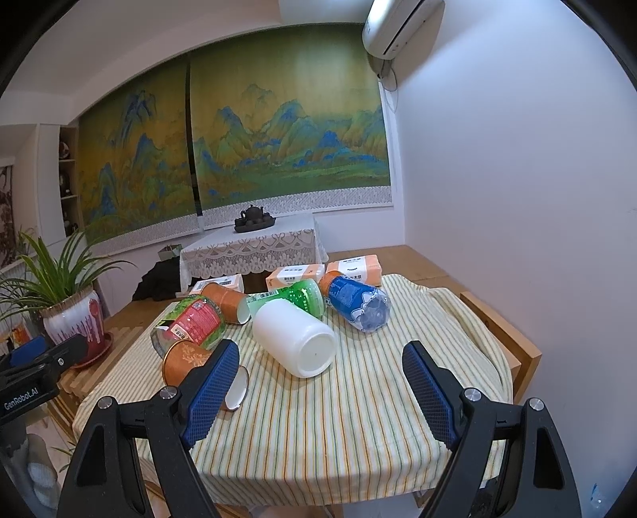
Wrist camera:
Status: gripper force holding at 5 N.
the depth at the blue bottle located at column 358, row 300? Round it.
0.3 m, roughly.
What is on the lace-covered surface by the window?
A dark teapot-like object
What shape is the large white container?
The large white container is roughly cylindrical.
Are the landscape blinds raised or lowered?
Lowered
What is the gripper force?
The gripper force is 5 N.
